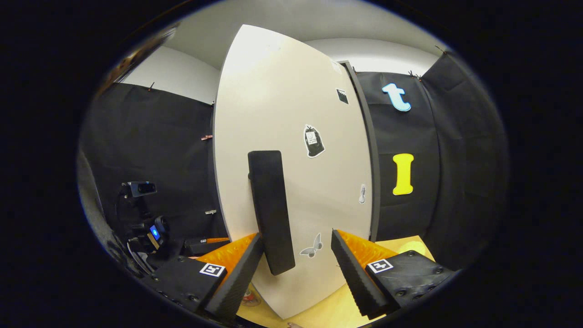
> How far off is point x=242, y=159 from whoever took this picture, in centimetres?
13 centimetres, roughly.
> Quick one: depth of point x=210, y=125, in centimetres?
Maybe 103 centimetres.
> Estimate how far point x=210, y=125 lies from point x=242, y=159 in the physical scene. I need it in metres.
~1.18 metres
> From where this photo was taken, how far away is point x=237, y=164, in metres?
0.12 metres, roughly.
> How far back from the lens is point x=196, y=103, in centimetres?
98 centimetres.
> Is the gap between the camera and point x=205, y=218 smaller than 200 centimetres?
yes
